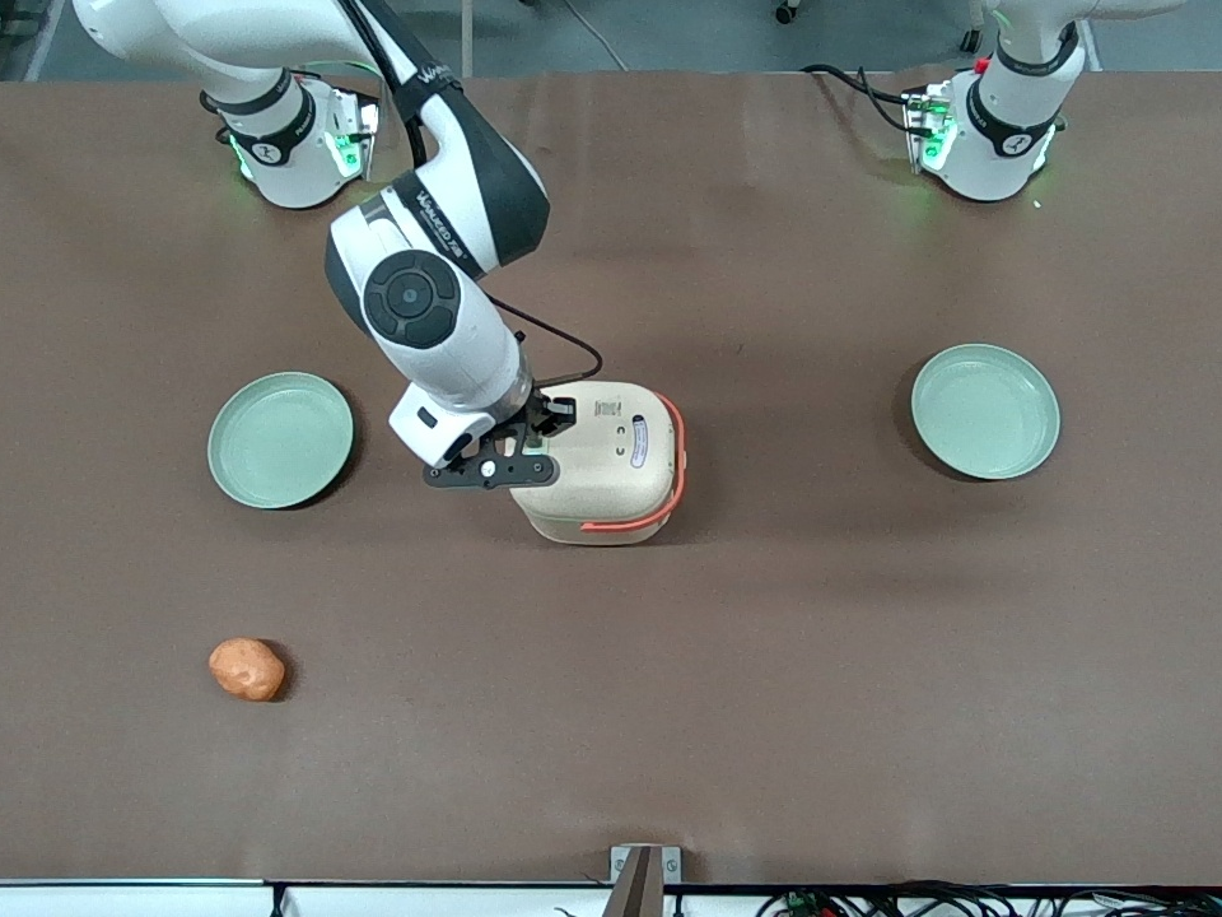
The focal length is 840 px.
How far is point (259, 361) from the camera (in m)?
1.205
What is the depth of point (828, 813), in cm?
97.9
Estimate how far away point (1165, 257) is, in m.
1.239
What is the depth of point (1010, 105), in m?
1.123
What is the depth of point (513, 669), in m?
1.046
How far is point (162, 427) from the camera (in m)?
1.175
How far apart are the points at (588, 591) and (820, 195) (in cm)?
70.1
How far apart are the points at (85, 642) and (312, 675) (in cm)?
29.8
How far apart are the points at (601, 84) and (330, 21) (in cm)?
81.4
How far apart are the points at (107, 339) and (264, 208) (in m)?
0.299
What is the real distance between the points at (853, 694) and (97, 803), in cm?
91.6
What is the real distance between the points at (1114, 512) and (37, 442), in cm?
146.5
